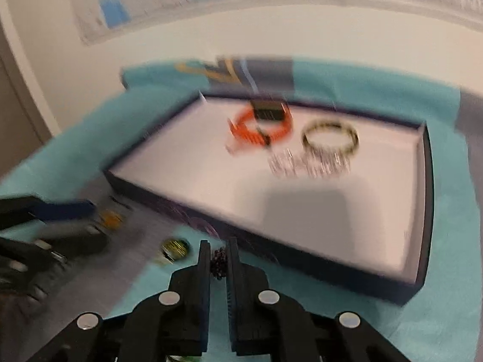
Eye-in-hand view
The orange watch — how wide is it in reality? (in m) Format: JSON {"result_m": 0.075}
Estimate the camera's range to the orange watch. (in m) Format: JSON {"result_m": 0.305}
